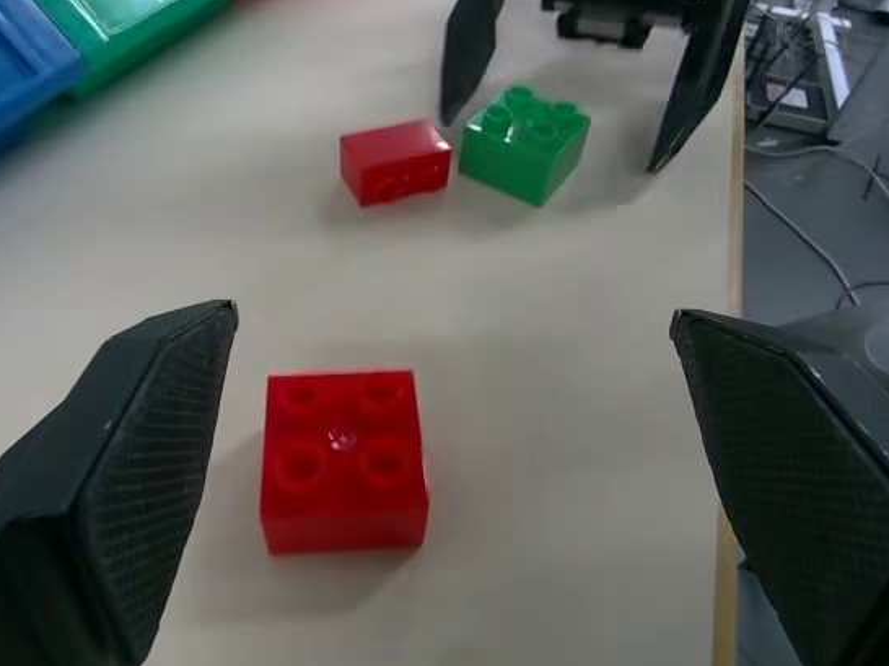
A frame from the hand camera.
Guess how far the green block at [523, 144] is from the lens. Give it in centimeters. A rough figure will do. 20cm
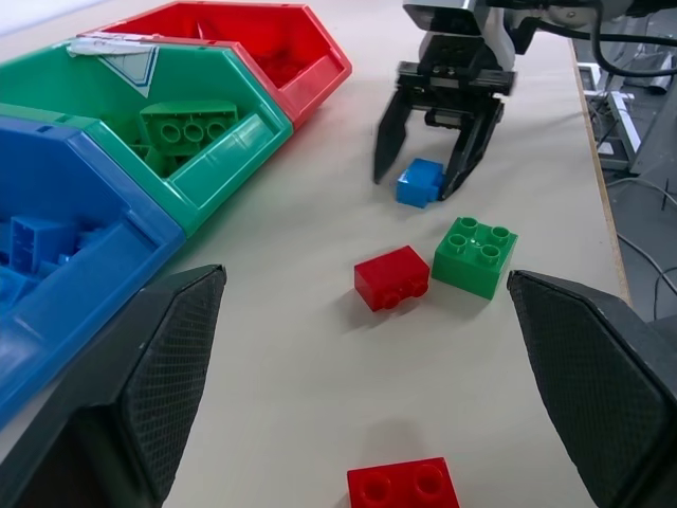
Guess how far the red block at [391, 277] is from the lens. Give it in centimeters. A rough figure will do. 20cm
